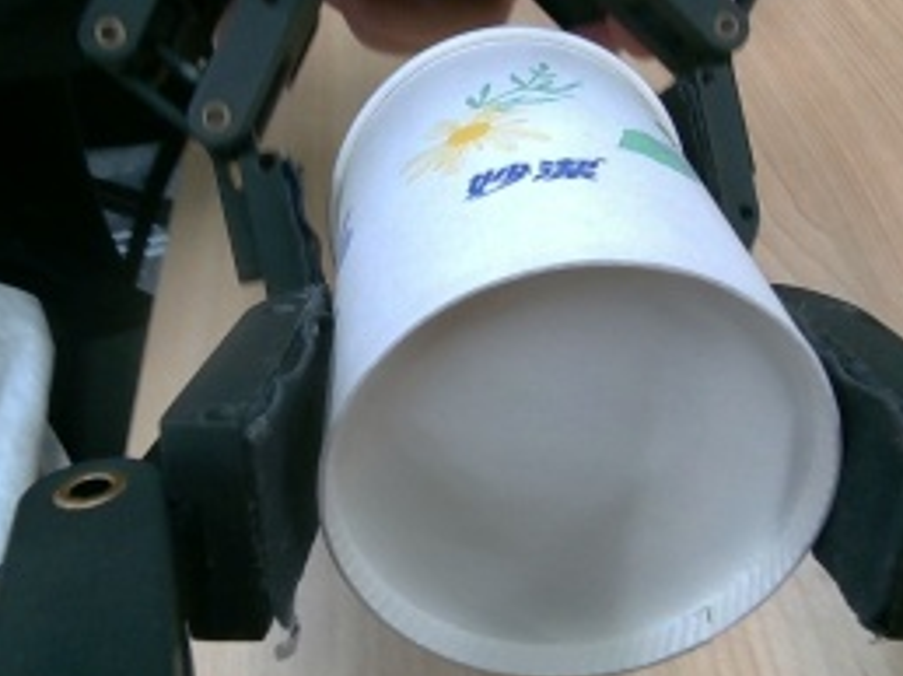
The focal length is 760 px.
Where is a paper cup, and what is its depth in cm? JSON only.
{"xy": [582, 450], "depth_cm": 7.6}
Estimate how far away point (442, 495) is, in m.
0.077
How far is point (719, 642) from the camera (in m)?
0.189
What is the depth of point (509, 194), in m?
0.075
